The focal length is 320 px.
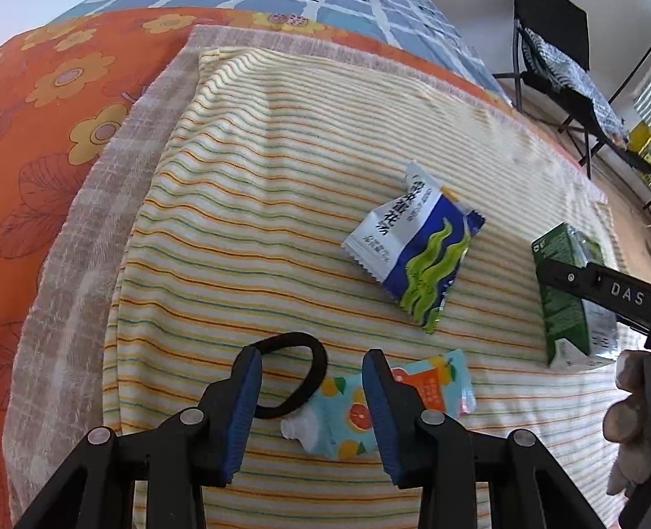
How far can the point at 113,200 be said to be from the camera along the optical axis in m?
0.150

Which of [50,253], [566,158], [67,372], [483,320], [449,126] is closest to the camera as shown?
[67,372]

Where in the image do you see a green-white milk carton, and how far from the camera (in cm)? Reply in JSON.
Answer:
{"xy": [565, 302], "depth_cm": 17.5}

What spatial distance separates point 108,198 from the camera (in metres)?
0.150

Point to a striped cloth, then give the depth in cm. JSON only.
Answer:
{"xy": [256, 220], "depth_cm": 16.4}

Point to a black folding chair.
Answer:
(552, 19)

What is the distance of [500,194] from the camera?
0.805 feet

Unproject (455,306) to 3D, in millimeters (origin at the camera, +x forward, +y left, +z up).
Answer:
(176, -78, -24)

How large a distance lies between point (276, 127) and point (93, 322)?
16.5cm

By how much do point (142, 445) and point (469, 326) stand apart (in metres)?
0.174

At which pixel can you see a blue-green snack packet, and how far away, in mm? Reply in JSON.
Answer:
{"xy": [416, 250], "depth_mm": 168}

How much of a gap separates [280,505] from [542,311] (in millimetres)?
219

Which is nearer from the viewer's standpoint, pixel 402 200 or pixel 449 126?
pixel 402 200

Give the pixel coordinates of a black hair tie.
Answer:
[302, 369]

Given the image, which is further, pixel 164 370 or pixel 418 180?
pixel 418 180

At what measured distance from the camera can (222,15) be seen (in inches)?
12.43

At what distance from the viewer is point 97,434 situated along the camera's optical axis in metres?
0.058

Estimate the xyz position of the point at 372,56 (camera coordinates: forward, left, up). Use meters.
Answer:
(0.291, -0.053, 0.228)

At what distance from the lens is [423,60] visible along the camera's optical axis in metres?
0.380

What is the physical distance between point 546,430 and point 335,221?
0.204 m

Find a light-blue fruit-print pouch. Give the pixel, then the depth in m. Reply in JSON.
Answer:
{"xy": [349, 415], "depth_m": 0.126}

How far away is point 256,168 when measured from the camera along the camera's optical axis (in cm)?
18.0

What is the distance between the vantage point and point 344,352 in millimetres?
145
